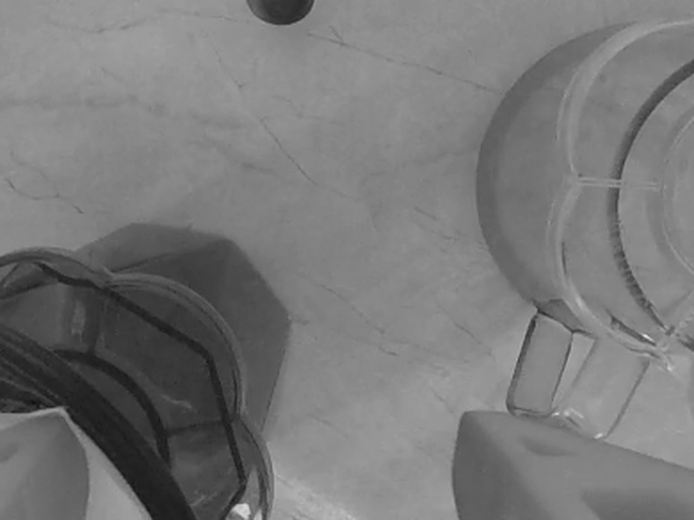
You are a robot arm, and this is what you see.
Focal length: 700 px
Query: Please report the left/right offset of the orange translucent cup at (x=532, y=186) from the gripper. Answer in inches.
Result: right by 3.6 inches
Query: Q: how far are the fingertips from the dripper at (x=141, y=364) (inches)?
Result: about 2.9 inches
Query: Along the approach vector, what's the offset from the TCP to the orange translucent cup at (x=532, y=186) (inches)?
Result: about 5.6 inches
